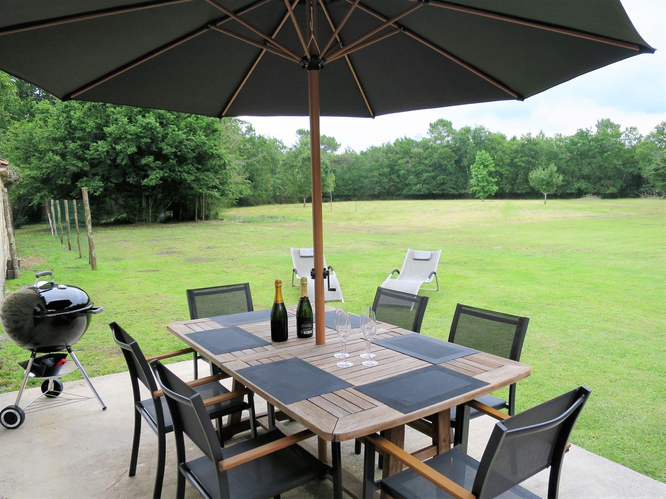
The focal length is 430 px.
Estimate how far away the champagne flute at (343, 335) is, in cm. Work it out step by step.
Opposite edges: (343, 307), (342, 359)
Actual size ~ 24.9 cm
Size in the image = sqrt((343 - 342)**2 + (359 - 307)**2) = 52 px
Depth = focal length * actual size / size in the image = 430 * 24.9 / 52 = 205.9 cm
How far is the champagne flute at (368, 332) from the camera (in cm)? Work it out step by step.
Opposite edges: (366, 305), (369, 365)
Actual size ~ 27.9 cm
Size in the image = sqrt((369 - 366)**2 + (365 - 305)**2) = 60 px
Depth = focal length * actual size / size in the image = 430 * 27.9 / 60 = 199.9 cm
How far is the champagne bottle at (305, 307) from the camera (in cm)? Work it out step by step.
Opposite edges: (304, 277), (304, 338)
Actual size ~ 33.4 cm
Size in the image = 338 - 277 = 61 px
Depth = focal length * actual size / size in the image = 430 * 33.4 / 61 = 235.4 cm
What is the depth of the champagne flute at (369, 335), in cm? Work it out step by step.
Opposite edges: (366, 306), (369, 366)
Actual size ~ 27.7 cm
Size in the image = sqrt((369 - 366)**2 + (366 - 306)**2) = 60 px
Depth = focal length * actual size / size in the image = 430 * 27.7 / 60 = 198.5 cm
